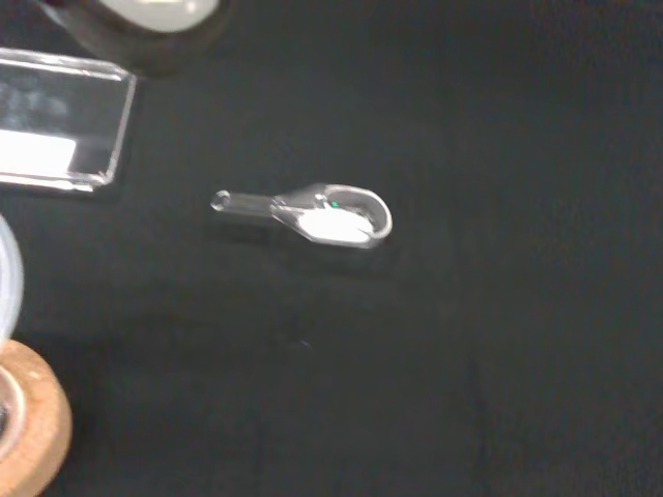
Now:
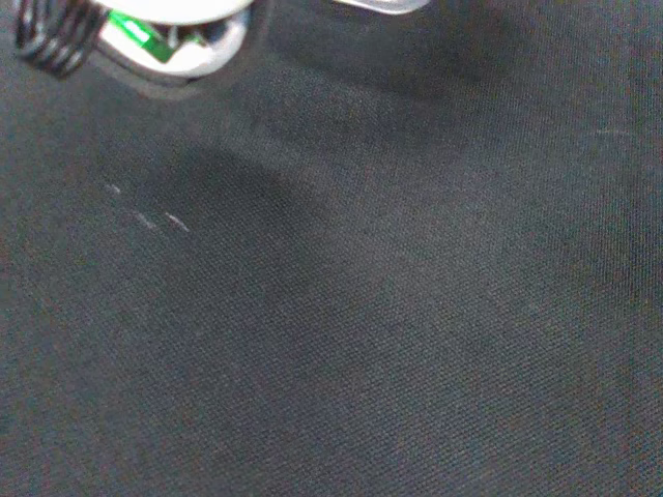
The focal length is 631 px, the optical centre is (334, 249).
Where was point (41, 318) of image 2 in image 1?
[274, 388]
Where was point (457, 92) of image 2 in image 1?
[399, 274]
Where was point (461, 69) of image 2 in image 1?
[399, 264]
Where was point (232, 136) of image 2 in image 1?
[319, 307]
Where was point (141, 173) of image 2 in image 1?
[291, 328]
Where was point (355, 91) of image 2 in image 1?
[361, 281]
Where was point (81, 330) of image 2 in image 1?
[288, 390]
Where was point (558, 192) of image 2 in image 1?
[444, 310]
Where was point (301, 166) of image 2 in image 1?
[348, 315]
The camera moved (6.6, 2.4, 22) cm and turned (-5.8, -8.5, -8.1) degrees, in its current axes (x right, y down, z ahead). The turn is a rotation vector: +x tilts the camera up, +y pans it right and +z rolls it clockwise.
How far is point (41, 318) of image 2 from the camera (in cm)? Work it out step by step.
In image 1: (274, 388)
Lens distortion: small
Corrected for the turn = (274, 388) rotated by (5.8, 8.5, 8.1) degrees = (354, 319)
Parallax in x = 354 - 41 = 313 px
Pixels from centre = 354 - 334 = 20 px
Depth = (focal length * move right - pixels from centre * move ahead) / parallax = (631 * 6.6 - 20 * 22) / 313 = (4164.6 - 440) / 313 = 3724.6 / 313 = 11.9 cm
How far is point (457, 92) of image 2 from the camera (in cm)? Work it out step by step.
In image 1: (399, 274)
Lens distortion: small
Corrected for the turn = (399, 274) rotated by (5.8, 8.5, 8.1) degrees = (496, 226)
Parallax in y = 226 - 92 = 134 px
Pixels from centre = 226 - 249 = -23 px
Depth = (focal length * move down - pixels from centre * move ahead) / parallax = (631 * 2.4 - (-23) * 22) / 134 = (1514.4 - (-506)) / 134 = 2020.4 / 134 = 15.1 cm
